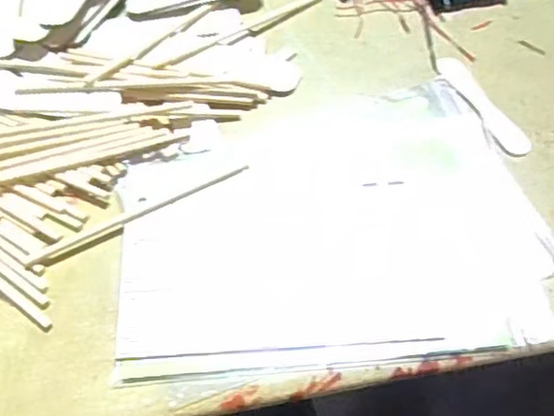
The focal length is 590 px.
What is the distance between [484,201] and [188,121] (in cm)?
20.1

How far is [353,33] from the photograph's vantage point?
1.481 feet

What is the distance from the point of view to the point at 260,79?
1.389 ft

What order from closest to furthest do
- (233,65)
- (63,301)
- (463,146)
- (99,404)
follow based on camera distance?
(99,404) < (63,301) < (463,146) < (233,65)

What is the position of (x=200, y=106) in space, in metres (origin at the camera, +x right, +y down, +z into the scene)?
(-0.053, -0.070, 0.411)

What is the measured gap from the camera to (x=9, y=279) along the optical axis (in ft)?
1.14

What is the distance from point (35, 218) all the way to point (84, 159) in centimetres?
4.9

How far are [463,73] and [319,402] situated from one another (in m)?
0.70

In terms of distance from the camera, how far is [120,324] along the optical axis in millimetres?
329

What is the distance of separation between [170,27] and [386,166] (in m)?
0.20

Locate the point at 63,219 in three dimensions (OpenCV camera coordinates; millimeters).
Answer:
(-133, 7, 367)

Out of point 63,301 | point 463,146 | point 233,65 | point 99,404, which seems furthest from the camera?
point 233,65

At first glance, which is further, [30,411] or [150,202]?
[150,202]

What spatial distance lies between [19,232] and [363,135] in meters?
0.23

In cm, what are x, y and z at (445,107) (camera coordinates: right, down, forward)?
(11.3, -6.8, 40.7)

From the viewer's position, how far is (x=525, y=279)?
342 millimetres

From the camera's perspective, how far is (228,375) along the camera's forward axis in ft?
1.04

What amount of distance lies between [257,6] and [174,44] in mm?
75

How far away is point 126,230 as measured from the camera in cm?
36.1

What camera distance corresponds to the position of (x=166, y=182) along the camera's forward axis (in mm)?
382

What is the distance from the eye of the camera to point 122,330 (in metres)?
0.33

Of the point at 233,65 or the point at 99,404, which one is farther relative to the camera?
the point at 233,65

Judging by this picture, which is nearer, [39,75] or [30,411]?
[30,411]
